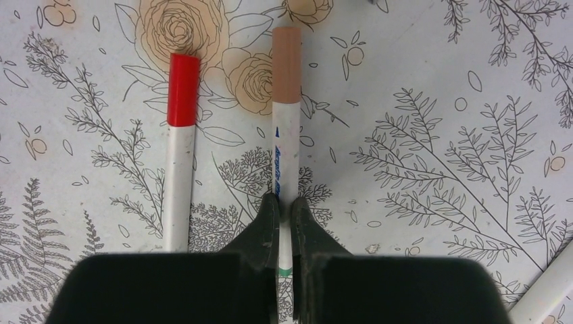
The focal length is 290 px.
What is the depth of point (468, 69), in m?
0.131
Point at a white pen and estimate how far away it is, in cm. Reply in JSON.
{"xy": [184, 69], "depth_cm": 12.4}
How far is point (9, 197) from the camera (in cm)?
15.4
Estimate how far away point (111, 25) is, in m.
0.125
